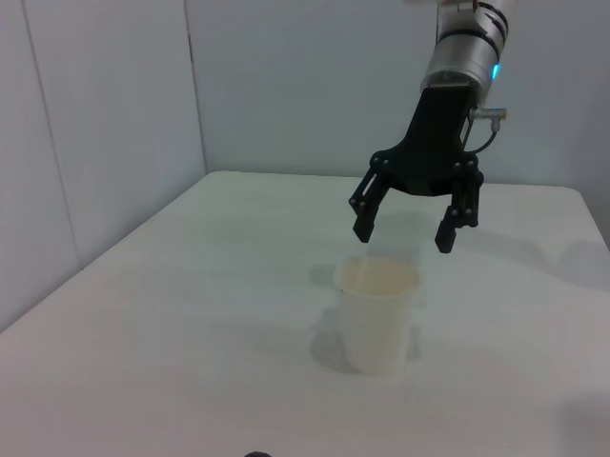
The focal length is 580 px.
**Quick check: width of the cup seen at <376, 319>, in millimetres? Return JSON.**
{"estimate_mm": 63}

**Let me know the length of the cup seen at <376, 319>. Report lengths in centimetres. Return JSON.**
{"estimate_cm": 9.8}

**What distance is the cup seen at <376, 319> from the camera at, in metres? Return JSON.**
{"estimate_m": 0.451}

